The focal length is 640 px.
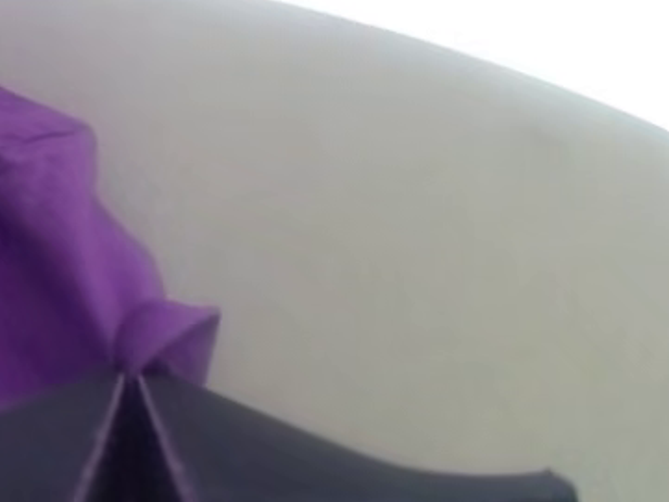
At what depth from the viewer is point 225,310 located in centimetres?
27.1

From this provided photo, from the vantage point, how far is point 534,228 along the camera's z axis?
0.971ft

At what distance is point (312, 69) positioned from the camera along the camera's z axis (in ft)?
1.069

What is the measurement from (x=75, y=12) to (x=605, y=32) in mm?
371

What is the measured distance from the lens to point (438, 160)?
30.8 cm

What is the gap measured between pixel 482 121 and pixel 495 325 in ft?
0.344

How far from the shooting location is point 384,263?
0.933 feet

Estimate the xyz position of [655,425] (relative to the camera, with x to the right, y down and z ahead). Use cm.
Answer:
(15.4, 7.9, 26.2)

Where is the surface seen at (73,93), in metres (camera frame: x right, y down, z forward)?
(-0.138, -0.085, 0.313)

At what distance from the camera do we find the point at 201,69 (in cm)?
32.3

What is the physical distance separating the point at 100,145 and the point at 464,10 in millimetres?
297

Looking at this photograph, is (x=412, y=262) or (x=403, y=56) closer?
(x=412, y=262)

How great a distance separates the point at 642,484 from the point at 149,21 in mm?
351

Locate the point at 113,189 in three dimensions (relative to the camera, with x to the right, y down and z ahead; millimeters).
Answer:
(-105, -29, 291)

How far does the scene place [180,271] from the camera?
0.277 metres

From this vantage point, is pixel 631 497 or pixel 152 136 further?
pixel 152 136

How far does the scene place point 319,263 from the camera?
0.928 ft

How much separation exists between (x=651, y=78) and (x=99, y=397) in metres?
0.485

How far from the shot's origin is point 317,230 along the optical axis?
28.9cm

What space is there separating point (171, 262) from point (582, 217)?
200 mm

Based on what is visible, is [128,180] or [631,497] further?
[128,180]
